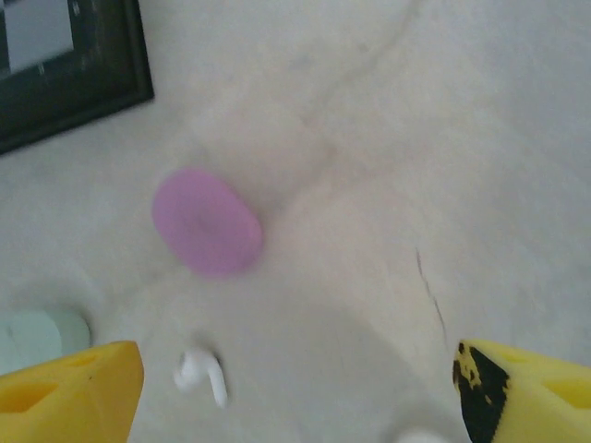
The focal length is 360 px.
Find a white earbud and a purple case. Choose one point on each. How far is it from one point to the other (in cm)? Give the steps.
White earbud: at (201, 374), depth: about 18.1 cm
Purple case: at (205, 221), depth: about 17.5 cm
Difference across the image: about 7.6 cm
Depth difference = 18.1 - 17.5 = 0.6 cm
Straight-line distance = sqrt(difference across the image^2 + depth difference^2) = sqrt(7.6^2 + 0.6^2) = 7.6 cm
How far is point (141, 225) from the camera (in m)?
0.210
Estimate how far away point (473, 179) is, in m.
0.170
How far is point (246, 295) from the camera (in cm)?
19.0
